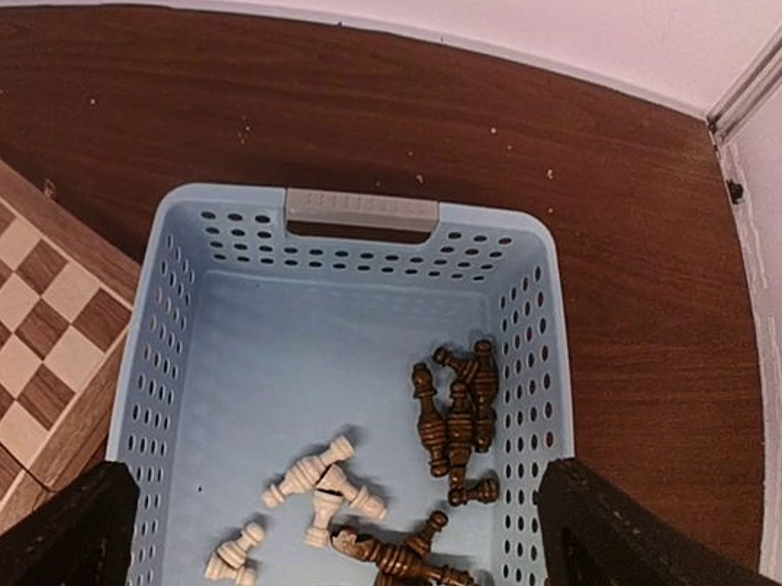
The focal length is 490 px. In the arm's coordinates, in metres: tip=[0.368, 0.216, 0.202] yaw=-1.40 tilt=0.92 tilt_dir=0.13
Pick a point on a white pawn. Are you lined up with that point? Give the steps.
White pawn: pixel (370, 506)
Going straight down, the gripper lands at: (324, 491)
Error right in the picture ≈ 0.026 m
Error up in the picture ≈ -0.010 m
Picture right, in the arm's axes = (cos(yaw), sin(yaw)) = (cos(-1.40), sin(-1.40)) = (0.170, -0.985)
Picture up, in the arm's axes = (-sin(yaw), cos(yaw)) = (0.985, 0.170)
Move = error right · picture right + error up · picture up = 0.026 · (0.170, -0.985) + (-0.010) · (0.985, 0.170) = (-0.005, -0.027) m
Goal = tip + move = (0.368, 0.216) + (-0.005, -0.027) = (0.363, 0.189) m
Distance to move = √((-0.005)² + (-0.027)²) = 0.027 m
Lined up (within 0.02 m)? 0.027 ≥ 0.02, so no
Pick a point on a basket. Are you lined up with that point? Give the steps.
Basket: pixel (276, 340)
Going straight down, the gripper lands at: (324, 491)
Error right in the picture ≈ -0.029 m
Error up in the picture ≈ 0.092 m
Picture right, in the arm's axes = (cos(yaw), sin(yaw)) = (cos(-1.40), sin(-1.40)) = (0.170, -0.985)
Picture up, in the arm's axes = (-sin(yaw), cos(yaw)) = (0.985, 0.170)
Move = error right · picture right + error up · picture up = -0.029 · (0.170, -0.985) + 0.092 · (0.985, 0.170) = (0.086, 0.044) m
Goal = tip + move = (0.368, 0.216) + (0.086, 0.044) = (0.454, 0.260) m
Distance to move = √(0.086² + 0.044²) = 0.097 m
Lined up (within 0.02 m)? 0.097 ≥ 0.02, so no
